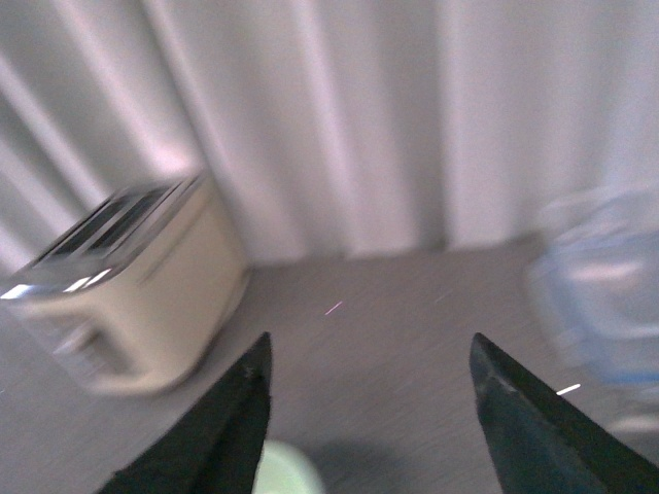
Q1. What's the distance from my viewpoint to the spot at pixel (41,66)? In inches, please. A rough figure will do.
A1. The camera is 20 inches from the spot at pixel (41,66).

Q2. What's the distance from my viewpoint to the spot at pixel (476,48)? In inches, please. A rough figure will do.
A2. The camera is 16 inches from the spot at pixel (476,48).

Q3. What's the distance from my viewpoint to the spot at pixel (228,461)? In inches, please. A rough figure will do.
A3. The camera is 3 inches from the spot at pixel (228,461).

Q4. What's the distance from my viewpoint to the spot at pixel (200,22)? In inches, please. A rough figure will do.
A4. The camera is 17 inches from the spot at pixel (200,22).

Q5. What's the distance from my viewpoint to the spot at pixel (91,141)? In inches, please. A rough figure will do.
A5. The camera is 22 inches from the spot at pixel (91,141).

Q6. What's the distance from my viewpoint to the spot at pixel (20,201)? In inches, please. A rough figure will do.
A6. The camera is 24 inches from the spot at pixel (20,201).

